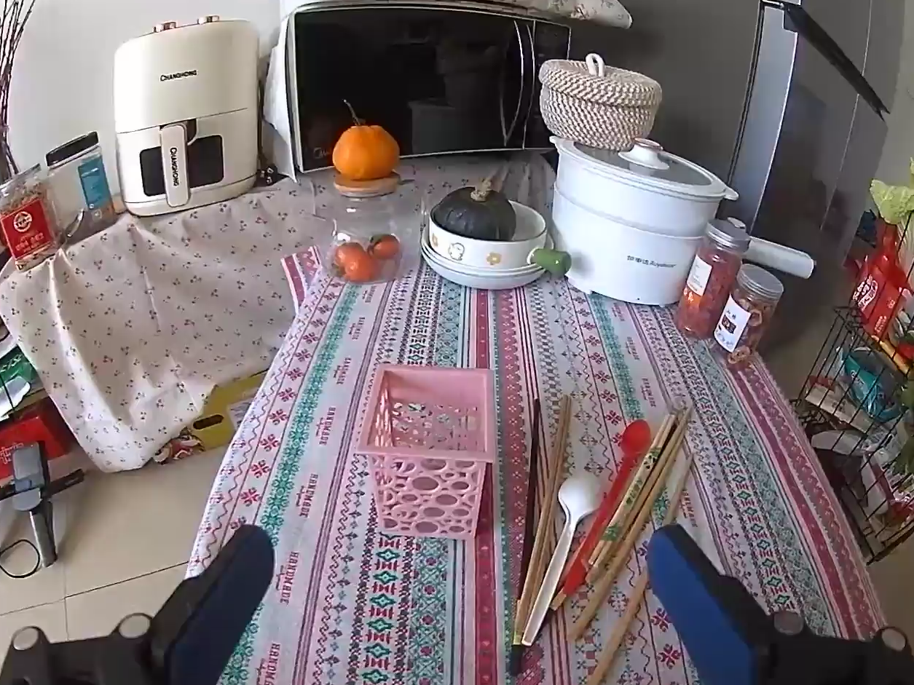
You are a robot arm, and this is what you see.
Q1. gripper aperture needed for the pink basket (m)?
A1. 0.074

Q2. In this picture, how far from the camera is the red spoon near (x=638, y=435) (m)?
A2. 0.377

